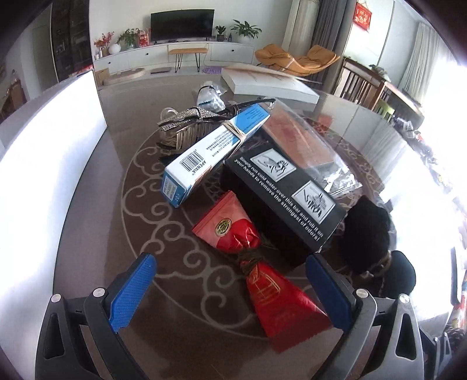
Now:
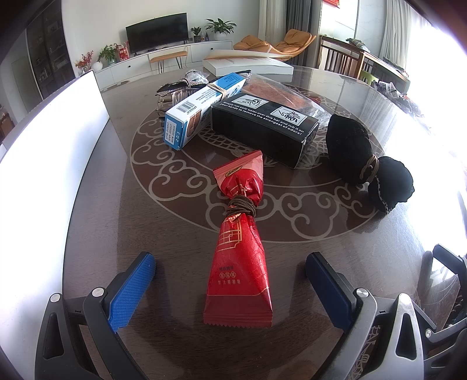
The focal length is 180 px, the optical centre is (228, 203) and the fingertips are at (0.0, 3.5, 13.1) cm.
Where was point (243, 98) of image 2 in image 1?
[265, 157]
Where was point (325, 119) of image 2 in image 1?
[345, 183]
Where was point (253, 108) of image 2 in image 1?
[273, 180]
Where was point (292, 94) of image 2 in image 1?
[314, 139]
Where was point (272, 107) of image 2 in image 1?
[297, 182]
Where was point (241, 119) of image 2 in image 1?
[255, 196]
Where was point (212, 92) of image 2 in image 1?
[227, 137]
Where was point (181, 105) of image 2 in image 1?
[186, 158]
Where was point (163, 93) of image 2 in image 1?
[167, 127]
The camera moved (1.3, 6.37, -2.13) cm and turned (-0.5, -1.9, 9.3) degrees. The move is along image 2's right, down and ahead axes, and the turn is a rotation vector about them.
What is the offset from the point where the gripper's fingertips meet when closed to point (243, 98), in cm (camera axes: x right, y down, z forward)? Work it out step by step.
Match in image 1: (265, 157)
Lens distortion: too large to triangulate
Estimated depth ~ 17.6 cm
Right of the camera ~ 1.6 cm
Down from the camera ~ -11.6 cm
From the fingertips = (right, down, depth) - fingertips = (1.6, -11.6, 17.6) - (0.0, 3.5, 13.1) = (1.6, -15.1, 4.5) cm
Between the fingers? no
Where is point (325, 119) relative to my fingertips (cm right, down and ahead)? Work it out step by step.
Match in image 1: (345, 183)
Lens distortion: too large to triangulate
Estimated depth ~ 21.0 cm
Right of the camera ~ 13.8 cm
Down from the camera ~ -12.0 cm
From the fingertips = (right, down, depth) - fingertips = (13.8, -12.0, 21.0) - (0.0, 3.5, 13.1) = (13.8, -15.5, 7.9) cm
Between the fingers? no
